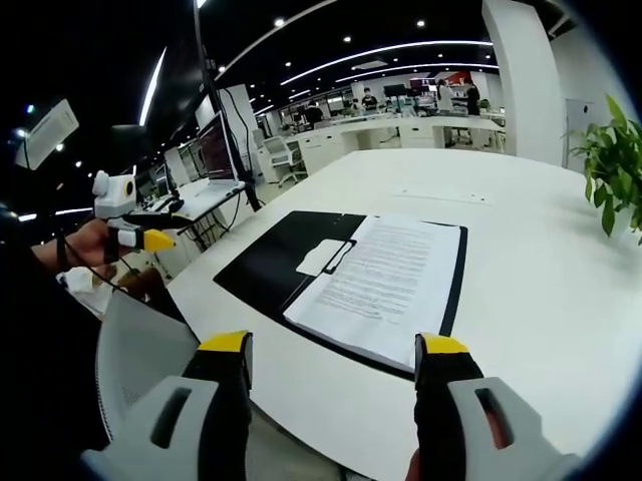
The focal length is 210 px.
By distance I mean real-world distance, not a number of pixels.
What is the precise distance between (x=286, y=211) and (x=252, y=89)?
18.567 ft

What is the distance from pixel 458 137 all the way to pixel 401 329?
191.73 inches

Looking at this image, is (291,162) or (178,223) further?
(291,162)

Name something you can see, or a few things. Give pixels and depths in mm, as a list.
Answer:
- pages (385, 280): 316 mm

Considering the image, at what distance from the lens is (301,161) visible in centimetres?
322.4

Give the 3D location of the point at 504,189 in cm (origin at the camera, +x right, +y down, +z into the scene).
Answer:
(51.8, -16.4, 45.4)

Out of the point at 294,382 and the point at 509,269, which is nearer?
the point at 294,382

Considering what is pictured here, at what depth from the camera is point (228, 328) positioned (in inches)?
12.62

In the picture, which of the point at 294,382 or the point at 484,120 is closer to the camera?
the point at 294,382

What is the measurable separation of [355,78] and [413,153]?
5.713 meters

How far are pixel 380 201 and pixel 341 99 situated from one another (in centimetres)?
591.9

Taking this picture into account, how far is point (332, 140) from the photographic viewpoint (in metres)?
2.533

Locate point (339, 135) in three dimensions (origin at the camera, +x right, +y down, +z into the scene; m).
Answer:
(0.134, -1.403, 2.465)

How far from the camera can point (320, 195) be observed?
0.698 meters

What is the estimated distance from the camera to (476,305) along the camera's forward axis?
23.7cm

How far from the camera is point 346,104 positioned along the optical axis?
496.7 centimetres

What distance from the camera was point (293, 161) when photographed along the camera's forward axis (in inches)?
122.70

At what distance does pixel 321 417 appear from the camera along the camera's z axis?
17.9cm
